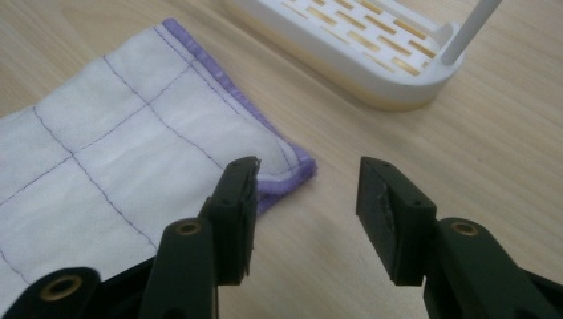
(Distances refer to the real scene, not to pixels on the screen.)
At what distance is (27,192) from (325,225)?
0.516ft

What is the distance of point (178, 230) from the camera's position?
0.067 metres

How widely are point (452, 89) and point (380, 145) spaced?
0.062 meters

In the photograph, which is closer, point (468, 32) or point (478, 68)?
point (468, 32)

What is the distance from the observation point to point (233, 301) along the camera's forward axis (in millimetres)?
132

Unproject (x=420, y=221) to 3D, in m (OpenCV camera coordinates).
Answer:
(0.034, 0.015, 0.071)

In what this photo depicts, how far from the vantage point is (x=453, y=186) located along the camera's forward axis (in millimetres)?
152

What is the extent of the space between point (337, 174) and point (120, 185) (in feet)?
0.380

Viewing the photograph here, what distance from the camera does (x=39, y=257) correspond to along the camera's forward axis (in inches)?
5.47

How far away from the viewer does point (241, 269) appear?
2.98 inches

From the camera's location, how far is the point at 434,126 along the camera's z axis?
166mm

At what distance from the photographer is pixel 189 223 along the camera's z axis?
0.069 m

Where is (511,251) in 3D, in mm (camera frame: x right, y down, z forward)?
(113, 45, 140)

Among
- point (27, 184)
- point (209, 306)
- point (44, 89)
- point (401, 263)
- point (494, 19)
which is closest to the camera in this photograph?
point (209, 306)

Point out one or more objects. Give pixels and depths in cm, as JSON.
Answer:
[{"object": "cloth", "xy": [133, 165], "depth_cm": 15.6}]

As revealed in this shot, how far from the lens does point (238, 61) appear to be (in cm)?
18.3

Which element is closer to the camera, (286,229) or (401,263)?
(401,263)

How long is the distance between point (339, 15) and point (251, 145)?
0.105m
